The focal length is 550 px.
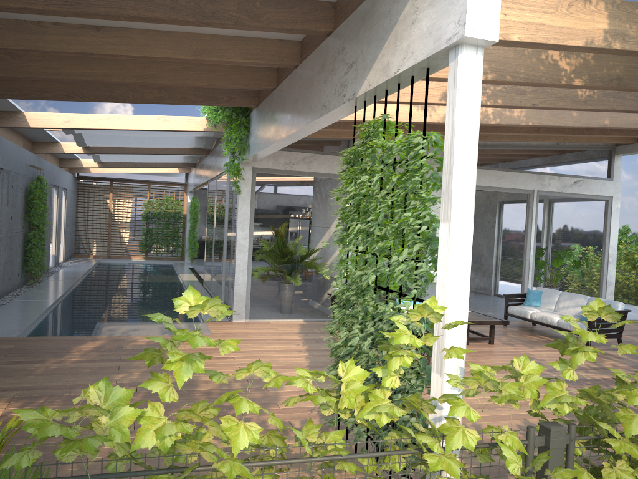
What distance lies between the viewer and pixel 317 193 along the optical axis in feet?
32.3

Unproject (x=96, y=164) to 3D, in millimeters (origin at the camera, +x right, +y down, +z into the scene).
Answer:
(-7119, -2386, 17708)

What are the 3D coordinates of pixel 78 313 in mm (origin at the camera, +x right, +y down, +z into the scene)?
(-4335, 1329, 9945)

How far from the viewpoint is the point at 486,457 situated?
2323 mm

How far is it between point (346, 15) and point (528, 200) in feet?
25.8

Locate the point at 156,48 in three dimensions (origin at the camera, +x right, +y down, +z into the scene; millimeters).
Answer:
(-1598, -1875, 5441)

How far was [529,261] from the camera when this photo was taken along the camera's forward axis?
11.2 metres

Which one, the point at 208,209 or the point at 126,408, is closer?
the point at 126,408

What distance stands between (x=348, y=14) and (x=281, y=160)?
5.21 meters

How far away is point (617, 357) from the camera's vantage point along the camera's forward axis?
27.0 feet

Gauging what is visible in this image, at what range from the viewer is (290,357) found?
715 cm

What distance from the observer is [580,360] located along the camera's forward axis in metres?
2.45

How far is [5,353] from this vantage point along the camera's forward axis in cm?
660

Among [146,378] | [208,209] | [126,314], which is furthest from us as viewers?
[208,209]

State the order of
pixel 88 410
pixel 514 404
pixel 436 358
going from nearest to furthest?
pixel 88 410 → pixel 514 404 → pixel 436 358

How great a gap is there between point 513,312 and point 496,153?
123 inches

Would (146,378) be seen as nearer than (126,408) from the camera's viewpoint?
No

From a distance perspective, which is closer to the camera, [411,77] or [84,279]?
[411,77]

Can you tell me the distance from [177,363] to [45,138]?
42.0ft

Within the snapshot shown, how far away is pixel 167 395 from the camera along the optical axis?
1.88 metres

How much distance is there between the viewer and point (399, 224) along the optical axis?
3.52 meters

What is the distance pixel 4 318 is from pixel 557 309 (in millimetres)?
9333

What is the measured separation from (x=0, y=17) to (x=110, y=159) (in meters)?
12.3
